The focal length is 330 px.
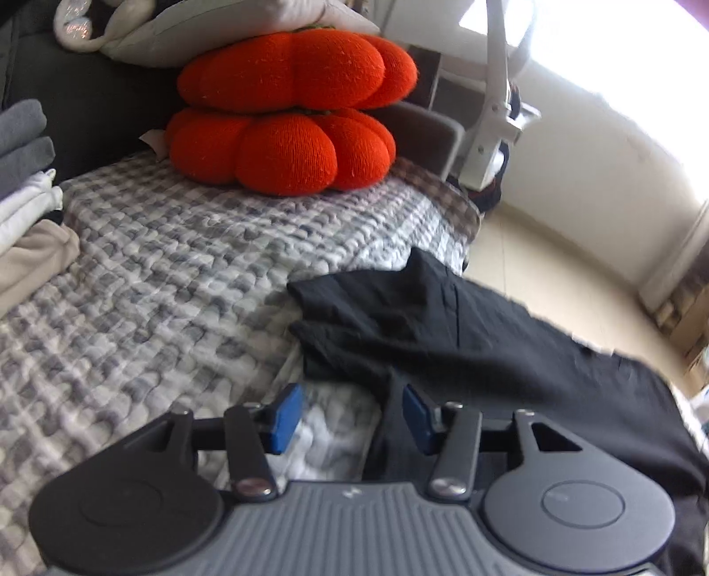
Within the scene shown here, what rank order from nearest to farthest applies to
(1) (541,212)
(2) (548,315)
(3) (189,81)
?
1. (3) (189,81)
2. (2) (548,315)
3. (1) (541,212)

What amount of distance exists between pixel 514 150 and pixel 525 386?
6.288 feet

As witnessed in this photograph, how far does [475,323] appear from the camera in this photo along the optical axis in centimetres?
24.3

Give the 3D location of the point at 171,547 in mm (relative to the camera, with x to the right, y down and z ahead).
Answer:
(-30, 39, 39)

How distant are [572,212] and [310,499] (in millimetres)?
2197

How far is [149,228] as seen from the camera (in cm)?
27.4

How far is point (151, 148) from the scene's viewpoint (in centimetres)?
41.6

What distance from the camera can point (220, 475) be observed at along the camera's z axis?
134 mm

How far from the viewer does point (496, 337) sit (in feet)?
0.795

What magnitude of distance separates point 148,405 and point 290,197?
0.294 meters

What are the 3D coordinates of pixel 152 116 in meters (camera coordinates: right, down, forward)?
(-0.302, -0.298, 0.370)

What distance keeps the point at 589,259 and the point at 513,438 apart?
2245 mm

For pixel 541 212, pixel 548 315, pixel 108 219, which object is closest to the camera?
pixel 108 219

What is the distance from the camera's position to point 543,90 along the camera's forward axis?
4.386 feet

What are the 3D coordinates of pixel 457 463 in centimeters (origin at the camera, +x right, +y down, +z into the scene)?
(2.4, 3.5, 6.8)

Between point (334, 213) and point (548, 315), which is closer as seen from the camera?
point (334, 213)

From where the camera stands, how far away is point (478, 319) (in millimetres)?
251

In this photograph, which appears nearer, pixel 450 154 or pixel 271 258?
pixel 271 258

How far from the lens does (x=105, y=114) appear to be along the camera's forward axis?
308mm

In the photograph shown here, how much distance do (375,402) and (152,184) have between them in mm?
369

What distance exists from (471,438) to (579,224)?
7.181 feet

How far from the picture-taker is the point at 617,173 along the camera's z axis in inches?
54.19

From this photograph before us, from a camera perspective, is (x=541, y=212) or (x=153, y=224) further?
(x=541, y=212)
